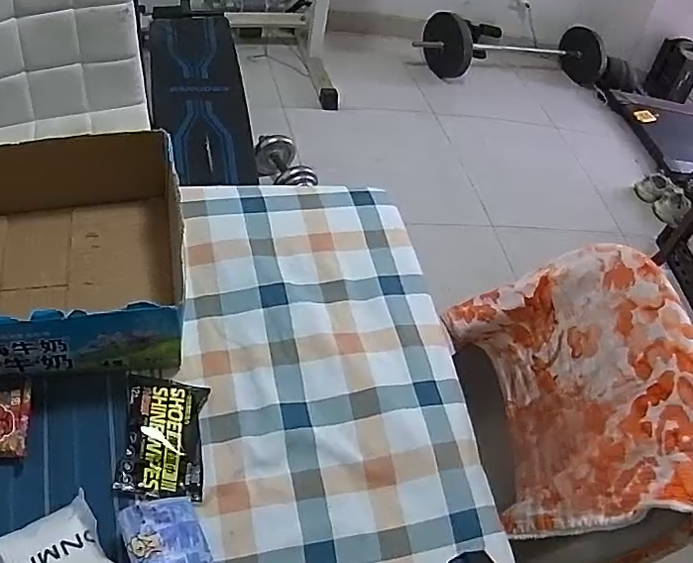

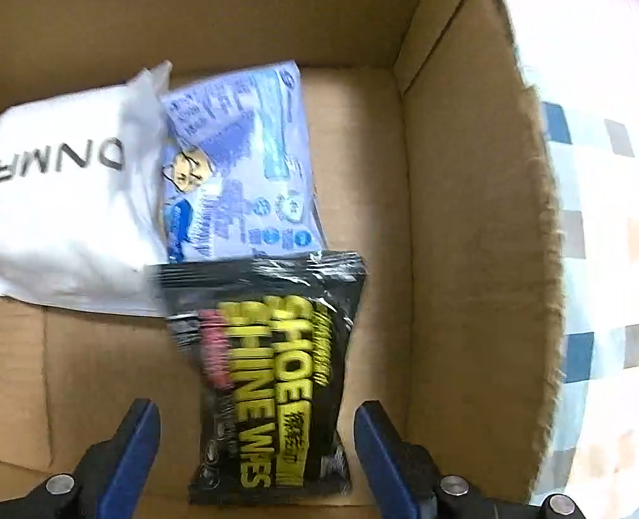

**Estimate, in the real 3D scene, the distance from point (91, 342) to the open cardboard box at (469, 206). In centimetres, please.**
around 19.0 cm

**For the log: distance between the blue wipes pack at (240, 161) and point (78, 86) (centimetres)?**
around 13.0 cm

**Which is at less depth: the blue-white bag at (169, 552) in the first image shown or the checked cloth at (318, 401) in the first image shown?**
the blue-white bag

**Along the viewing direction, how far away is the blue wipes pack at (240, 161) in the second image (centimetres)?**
around 14.8 cm

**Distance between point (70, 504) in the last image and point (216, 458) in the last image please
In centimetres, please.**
around 11.5 cm

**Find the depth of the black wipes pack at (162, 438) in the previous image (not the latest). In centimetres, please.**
around 53.4 cm

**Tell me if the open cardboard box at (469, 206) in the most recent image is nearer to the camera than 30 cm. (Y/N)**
Y

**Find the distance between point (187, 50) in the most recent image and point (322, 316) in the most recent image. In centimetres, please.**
around 14.8 cm

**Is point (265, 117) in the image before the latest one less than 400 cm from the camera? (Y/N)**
Y

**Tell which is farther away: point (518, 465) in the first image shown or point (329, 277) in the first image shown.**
point (518, 465) in the first image shown

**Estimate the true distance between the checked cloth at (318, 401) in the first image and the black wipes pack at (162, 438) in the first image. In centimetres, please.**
around 16.2 cm

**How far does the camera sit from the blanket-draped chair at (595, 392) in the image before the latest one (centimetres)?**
around 72.0 cm

